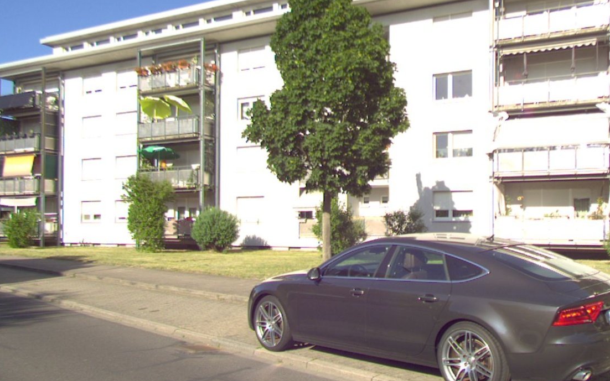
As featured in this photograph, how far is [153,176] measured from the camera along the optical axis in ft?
114

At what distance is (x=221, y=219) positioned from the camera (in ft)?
92.3

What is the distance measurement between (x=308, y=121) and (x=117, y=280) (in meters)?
6.86

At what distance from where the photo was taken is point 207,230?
91.1 ft

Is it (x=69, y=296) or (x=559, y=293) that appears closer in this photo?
(x=559, y=293)

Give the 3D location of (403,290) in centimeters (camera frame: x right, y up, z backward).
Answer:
(96, -94, -527)

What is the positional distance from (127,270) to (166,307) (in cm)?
768

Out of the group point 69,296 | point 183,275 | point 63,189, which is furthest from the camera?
point 63,189

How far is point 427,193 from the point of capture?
25.9 m

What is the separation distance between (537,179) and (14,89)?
37545 millimetres

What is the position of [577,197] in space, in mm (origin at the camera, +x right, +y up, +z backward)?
(11844, -271, -22705)

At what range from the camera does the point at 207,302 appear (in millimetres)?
11516

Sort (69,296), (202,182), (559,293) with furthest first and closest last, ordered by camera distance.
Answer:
(202,182)
(69,296)
(559,293)

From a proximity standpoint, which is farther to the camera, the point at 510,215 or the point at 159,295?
the point at 510,215

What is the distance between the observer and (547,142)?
21451mm

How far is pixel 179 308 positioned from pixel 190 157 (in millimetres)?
24579

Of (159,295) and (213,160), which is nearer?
(159,295)

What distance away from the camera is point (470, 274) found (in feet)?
16.9

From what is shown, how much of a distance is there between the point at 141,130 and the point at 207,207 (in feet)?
18.6

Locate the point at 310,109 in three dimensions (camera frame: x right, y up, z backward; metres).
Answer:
(0.20, 2.05, -14.55)

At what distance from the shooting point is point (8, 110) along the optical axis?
4014 cm

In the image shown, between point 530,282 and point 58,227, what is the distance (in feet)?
130

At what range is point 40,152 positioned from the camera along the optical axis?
129ft
